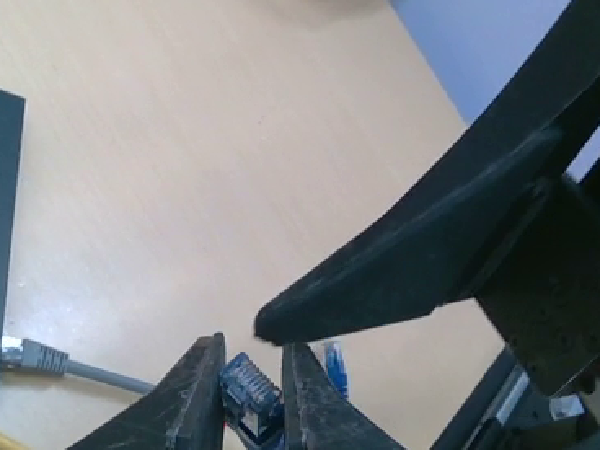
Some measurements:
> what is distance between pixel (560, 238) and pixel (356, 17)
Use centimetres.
53.5
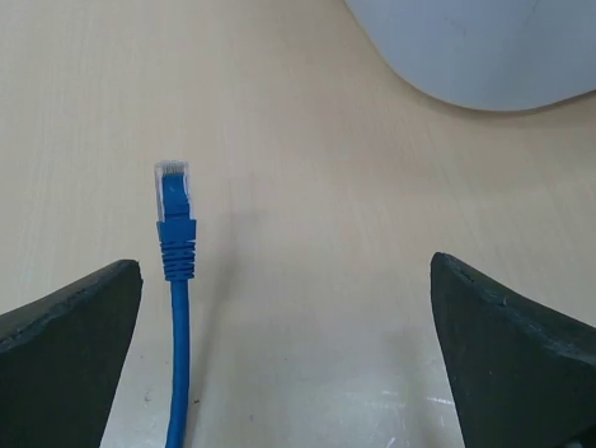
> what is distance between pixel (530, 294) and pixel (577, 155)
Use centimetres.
7.2
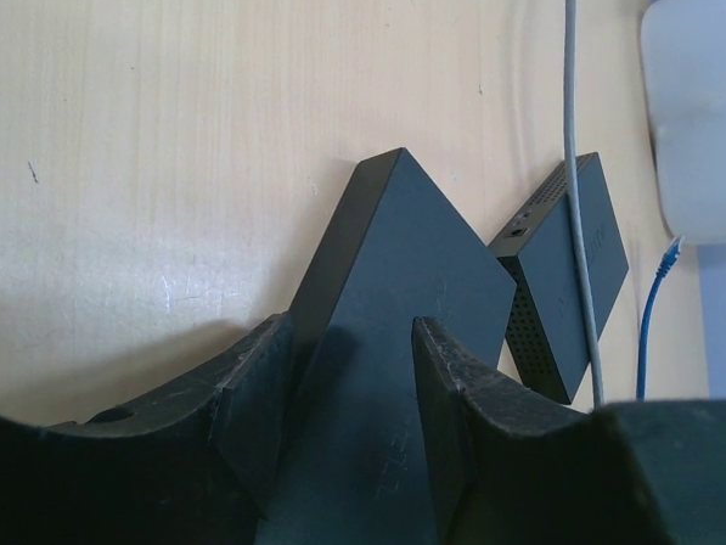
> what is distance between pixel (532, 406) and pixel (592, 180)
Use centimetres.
29.1
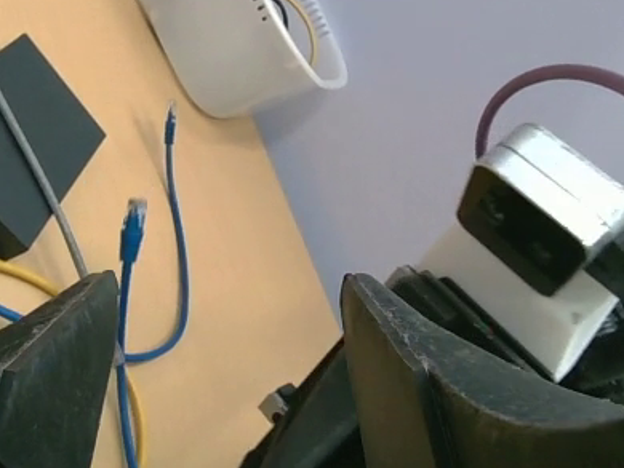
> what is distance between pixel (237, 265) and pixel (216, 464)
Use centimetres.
22.5
